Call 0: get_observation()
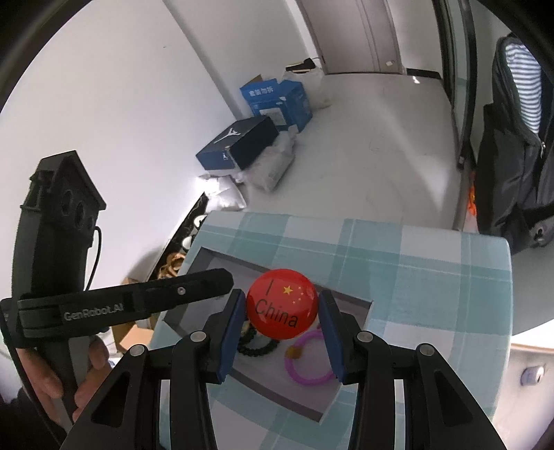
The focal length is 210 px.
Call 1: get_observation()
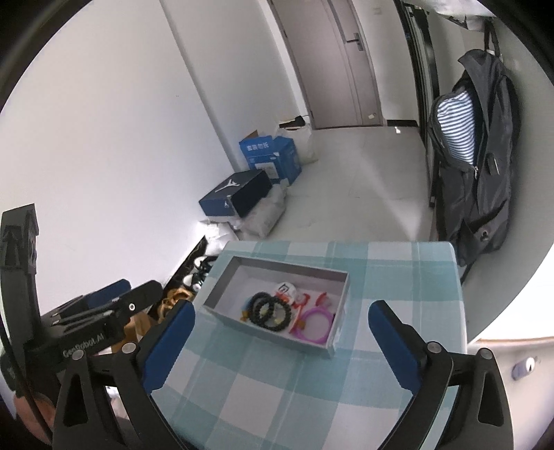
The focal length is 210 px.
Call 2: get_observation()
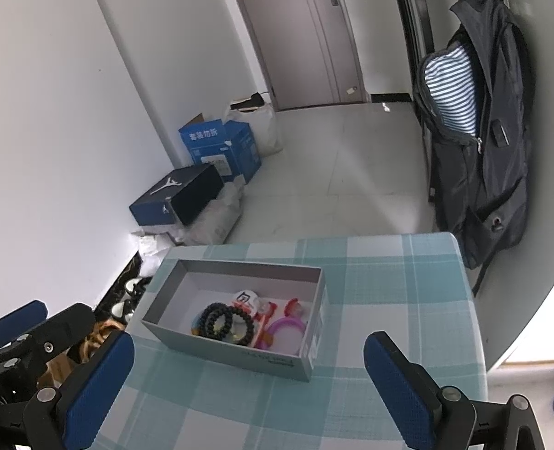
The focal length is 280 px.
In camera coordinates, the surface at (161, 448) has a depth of 202 mm.
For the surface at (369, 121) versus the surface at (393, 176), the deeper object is the surface at (369, 121).
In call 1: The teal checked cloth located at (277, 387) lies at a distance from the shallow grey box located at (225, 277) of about 177 mm.
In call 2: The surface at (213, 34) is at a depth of 1671 mm.
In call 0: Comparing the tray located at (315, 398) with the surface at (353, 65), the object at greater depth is the surface at (353, 65).
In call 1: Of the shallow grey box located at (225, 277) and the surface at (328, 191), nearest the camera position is the shallow grey box located at (225, 277).
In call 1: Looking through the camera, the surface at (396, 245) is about 315 mm away.
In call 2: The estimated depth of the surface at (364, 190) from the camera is 1198 mm.
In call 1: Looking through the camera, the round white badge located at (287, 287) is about 313 mm away.
